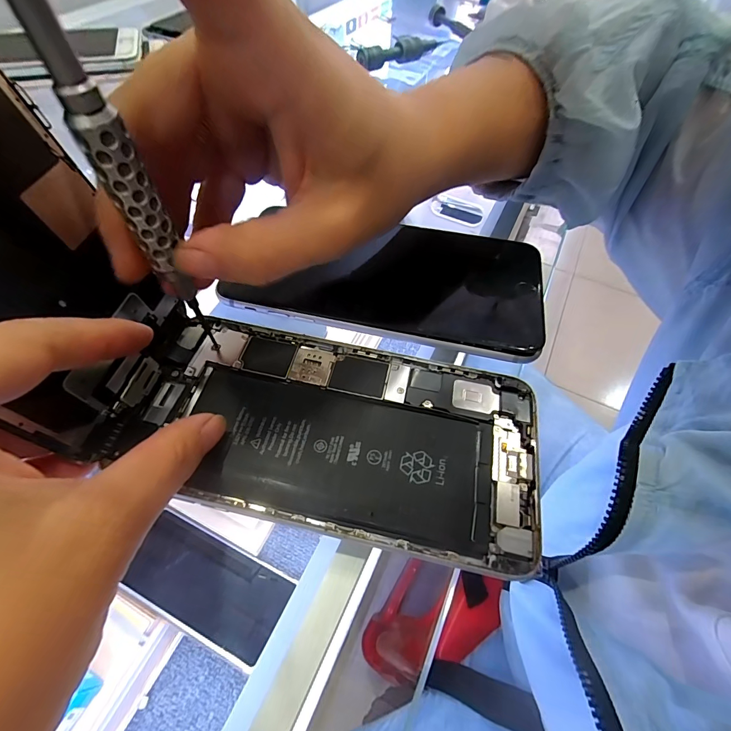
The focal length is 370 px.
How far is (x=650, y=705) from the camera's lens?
13.9 centimetres

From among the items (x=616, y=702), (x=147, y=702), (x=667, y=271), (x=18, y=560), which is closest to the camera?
(x=18, y=560)

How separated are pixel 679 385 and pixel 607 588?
0.118 meters

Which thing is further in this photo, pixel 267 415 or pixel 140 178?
pixel 267 415

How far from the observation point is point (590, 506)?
22.5cm

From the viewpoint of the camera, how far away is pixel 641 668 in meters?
0.155

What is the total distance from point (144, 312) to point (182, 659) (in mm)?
338

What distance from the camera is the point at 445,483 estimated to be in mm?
135

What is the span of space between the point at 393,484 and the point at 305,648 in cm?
5.8

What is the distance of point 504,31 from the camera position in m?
0.187

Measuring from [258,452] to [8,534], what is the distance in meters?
0.073

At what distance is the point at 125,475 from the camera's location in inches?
3.82

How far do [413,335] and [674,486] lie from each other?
133mm

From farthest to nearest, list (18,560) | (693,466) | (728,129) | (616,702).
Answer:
(728,129)
(693,466)
(616,702)
(18,560)

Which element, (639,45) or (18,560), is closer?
(18,560)

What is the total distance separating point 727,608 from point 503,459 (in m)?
0.132

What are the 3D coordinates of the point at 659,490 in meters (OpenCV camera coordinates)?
(0.132, 0.056, 0.168)

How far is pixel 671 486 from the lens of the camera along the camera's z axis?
6.50 inches

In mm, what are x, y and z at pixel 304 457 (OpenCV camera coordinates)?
(-22, 34, 138)

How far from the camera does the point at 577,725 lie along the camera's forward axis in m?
0.176

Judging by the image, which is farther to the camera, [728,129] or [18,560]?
[728,129]

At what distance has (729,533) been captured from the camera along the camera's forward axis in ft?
0.512

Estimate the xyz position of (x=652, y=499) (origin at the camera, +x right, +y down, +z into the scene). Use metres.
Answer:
(0.129, 0.060, 0.168)
